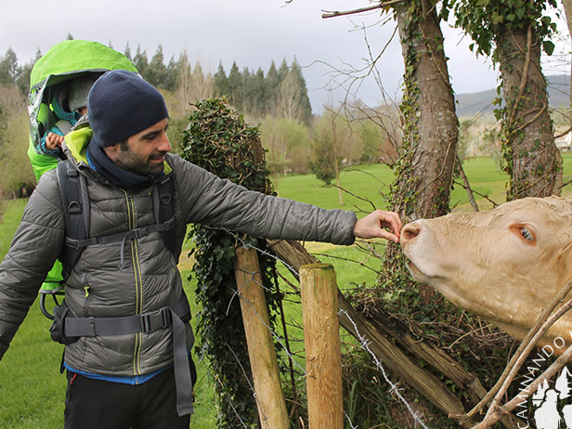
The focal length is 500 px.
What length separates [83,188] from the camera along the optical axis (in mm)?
2260

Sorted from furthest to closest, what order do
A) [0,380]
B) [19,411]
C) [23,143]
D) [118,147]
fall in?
1. [23,143]
2. [0,380]
3. [19,411]
4. [118,147]

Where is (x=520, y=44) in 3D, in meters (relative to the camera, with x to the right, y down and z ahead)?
(2.10, -1.52, 4.43)

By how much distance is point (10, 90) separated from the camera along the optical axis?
70.0 meters

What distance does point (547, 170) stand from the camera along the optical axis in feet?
14.2

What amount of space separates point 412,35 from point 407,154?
3.26 feet

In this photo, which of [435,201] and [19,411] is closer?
[435,201]

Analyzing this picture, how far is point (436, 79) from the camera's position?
4.14 m

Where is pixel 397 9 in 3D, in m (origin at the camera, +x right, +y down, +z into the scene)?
(0.97, -1.76, 4.32)

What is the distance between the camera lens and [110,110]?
221 centimetres

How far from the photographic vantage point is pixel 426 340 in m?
3.34

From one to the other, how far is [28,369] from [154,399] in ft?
16.6

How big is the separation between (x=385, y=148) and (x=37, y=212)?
151 inches

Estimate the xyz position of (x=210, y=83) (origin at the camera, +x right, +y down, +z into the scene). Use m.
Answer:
(-5.83, -10.19, 39.71)

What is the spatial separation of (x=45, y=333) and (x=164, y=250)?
23.3ft

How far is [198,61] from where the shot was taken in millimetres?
42632

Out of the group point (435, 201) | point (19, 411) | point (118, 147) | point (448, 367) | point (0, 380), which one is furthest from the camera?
point (0, 380)

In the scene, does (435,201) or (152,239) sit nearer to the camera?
(152,239)

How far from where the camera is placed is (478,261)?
7.83 ft

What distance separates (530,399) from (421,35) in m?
2.95

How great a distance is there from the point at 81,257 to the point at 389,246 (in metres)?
2.47

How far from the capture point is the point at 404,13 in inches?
167

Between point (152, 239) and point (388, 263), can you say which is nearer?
point (152, 239)
